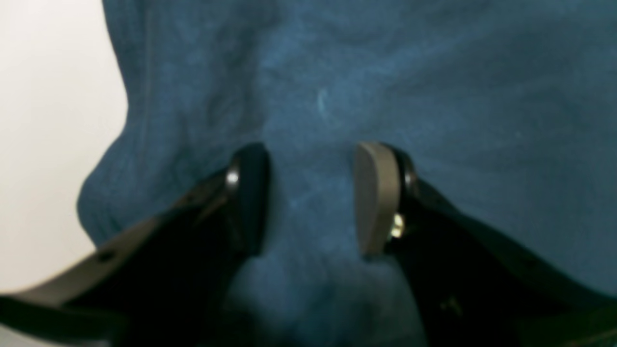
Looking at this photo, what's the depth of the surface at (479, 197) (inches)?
About 4.2 in.
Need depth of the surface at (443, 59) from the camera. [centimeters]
About 10.5 cm from the camera.
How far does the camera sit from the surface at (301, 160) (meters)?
I'd estimate 0.111 m.
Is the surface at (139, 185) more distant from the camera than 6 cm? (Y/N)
Y
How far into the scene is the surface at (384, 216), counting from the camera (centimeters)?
Estimated at 8.4 cm.
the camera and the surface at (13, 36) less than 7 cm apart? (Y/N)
N
